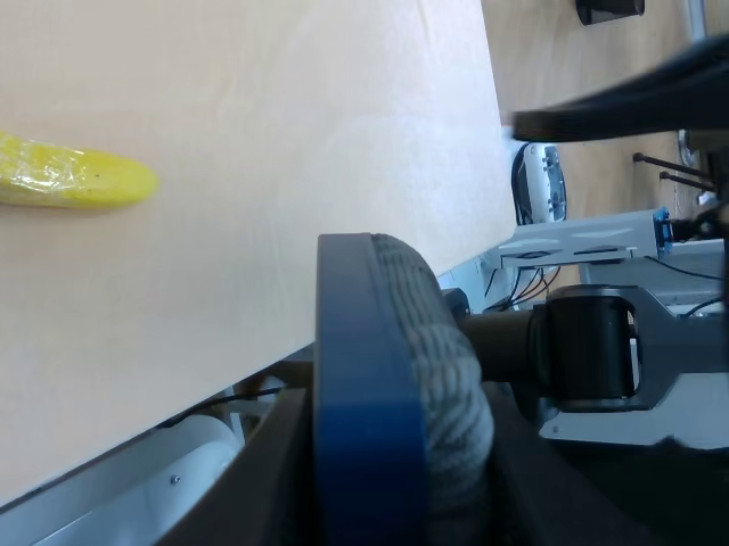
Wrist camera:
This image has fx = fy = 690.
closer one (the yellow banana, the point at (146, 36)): the yellow banana
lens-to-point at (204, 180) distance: 46.6 centimeters
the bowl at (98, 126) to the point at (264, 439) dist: bowl not found
